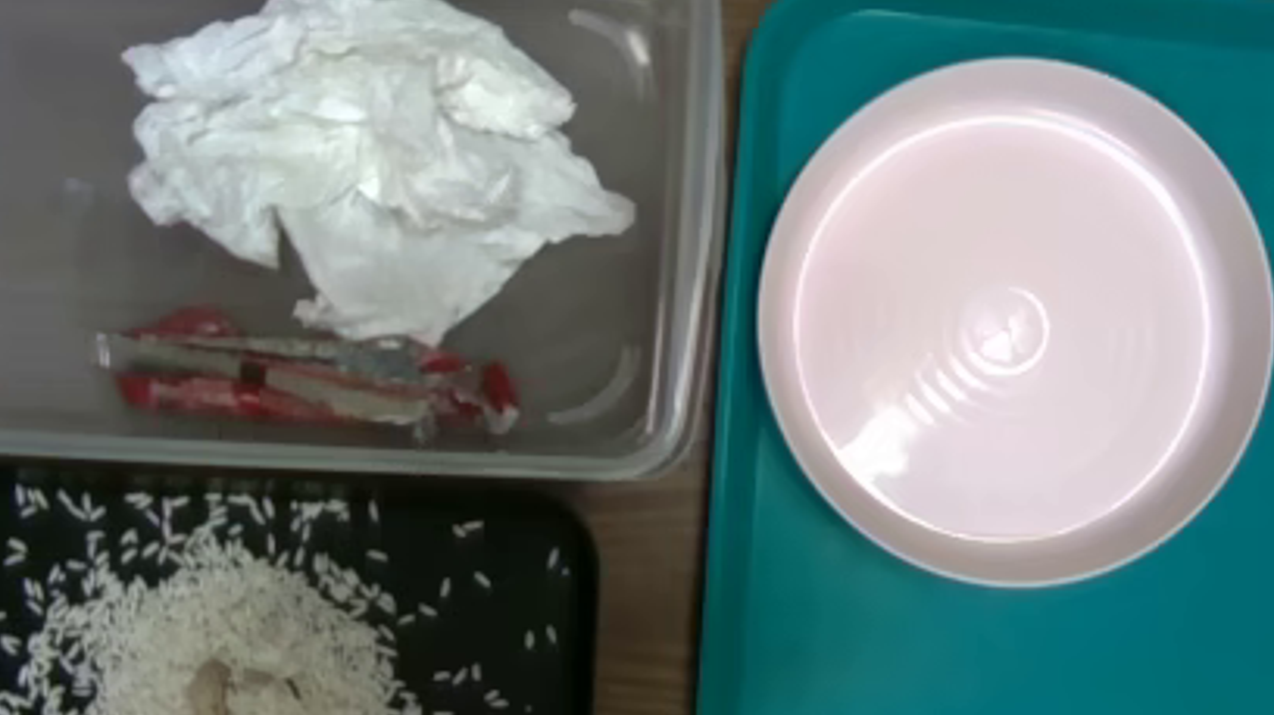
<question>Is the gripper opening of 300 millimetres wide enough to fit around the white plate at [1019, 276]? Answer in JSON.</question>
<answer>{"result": true}</answer>
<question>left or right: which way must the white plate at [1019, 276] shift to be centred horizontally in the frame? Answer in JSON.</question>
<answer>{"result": "left"}</answer>
